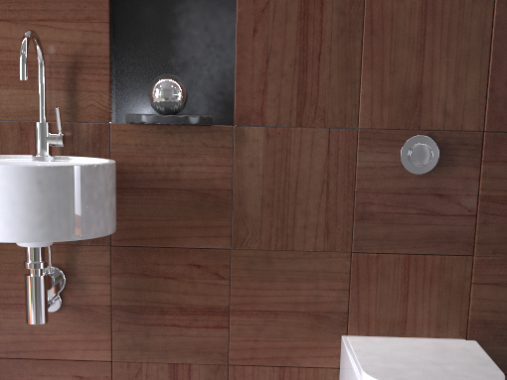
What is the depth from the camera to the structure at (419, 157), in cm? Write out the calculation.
Opposite edges: (419, 134), (419, 174)
Real size across the view ≈ 10.1 cm
Size in the image = 174 − 134 = 40 px
Focal length ≈ 880 px
Depth = focal length × real size / size in the image = 880 × 10.1 / 40 = 222.2 cm
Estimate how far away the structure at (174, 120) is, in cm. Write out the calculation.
Opposite edges: (125, 118), (212, 120)
Real size across the view ≈ 22.0 cm
Size in the image = √((212 − 125)² + (120 − 118)²) = 87 px
Depth = focal length × real size / size in the image = 880 × 22.0 / 87 = 222.5 cm
